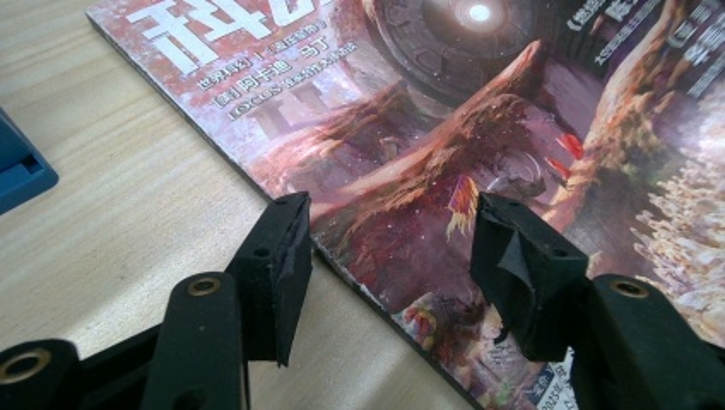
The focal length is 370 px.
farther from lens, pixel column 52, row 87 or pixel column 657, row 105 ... pixel column 657, row 105
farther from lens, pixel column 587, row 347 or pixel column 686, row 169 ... pixel column 686, row 169
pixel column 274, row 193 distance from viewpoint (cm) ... 11.6
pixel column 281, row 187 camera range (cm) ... 11.7
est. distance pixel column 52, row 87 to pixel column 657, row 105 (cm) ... 23.4
